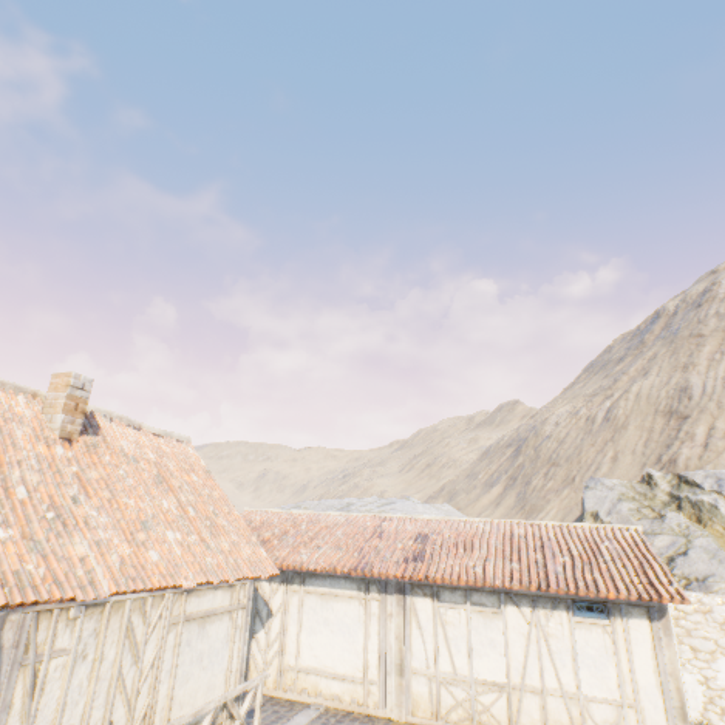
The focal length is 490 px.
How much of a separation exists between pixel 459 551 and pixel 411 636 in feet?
7.64

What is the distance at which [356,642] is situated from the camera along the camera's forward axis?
12.9 m

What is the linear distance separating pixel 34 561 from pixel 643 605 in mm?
11759

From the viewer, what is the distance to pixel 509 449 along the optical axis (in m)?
73.7

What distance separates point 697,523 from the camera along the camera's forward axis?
792 inches

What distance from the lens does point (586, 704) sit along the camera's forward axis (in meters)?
11.4

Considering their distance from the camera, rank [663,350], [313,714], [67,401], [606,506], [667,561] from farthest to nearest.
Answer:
[663,350] > [606,506] > [667,561] > [313,714] > [67,401]

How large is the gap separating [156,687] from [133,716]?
1.67 ft

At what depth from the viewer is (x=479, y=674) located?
12.0 m

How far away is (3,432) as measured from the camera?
730 cm

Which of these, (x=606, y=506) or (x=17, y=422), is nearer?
(x=17, y=422)

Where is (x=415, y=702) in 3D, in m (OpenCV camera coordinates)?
(1.12, 7.77, 12.20)

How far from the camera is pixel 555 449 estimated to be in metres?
60.0

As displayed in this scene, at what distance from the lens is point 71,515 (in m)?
7.24

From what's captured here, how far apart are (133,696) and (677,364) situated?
2523 inches

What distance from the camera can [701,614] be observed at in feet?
45.6

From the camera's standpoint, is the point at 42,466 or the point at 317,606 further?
the point at 317,606

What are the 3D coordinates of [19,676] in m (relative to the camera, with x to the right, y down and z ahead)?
(-3.90, 3.52, 5.56)

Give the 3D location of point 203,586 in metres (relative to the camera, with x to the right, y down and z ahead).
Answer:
(-2.87, 3.94, 8.90)

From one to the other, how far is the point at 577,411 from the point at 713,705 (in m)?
54.6

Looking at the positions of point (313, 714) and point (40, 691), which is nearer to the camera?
point (40, 691)

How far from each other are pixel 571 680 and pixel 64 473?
11120 millimetres

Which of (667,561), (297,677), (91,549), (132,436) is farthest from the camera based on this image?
(667,561)
